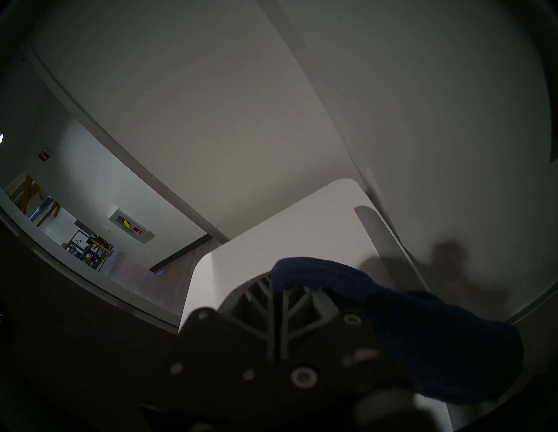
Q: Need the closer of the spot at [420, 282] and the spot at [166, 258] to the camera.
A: spot at [420, 282]
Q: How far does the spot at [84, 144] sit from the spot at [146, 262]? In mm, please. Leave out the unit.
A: 1968
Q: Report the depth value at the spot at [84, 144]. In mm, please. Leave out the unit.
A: 1892
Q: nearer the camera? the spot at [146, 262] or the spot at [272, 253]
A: spot at [272, 253]
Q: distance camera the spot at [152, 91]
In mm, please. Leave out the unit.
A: 397
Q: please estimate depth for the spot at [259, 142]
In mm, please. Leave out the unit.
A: 483
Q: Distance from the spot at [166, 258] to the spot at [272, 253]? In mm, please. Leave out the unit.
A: 3211
